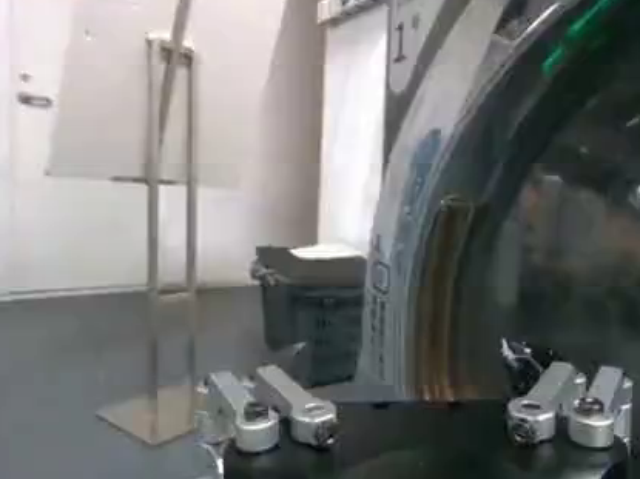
### I need to know which of the point at [99, 139] and the point at [395, 130] is farther from the camera. Answer in a sentence.
The point at [99, 139] is further away.

### Is the point at [110, 88] more than 3 metres from where the picture was taken?
no

### Depth of the point at [99, 70] from the viewer? Tell me briefly.
1.27 metres or so.

### Estimate the distance from the camera to the point at [144, 117]. Answer in a sentence.
It's about 1.36 metres away.

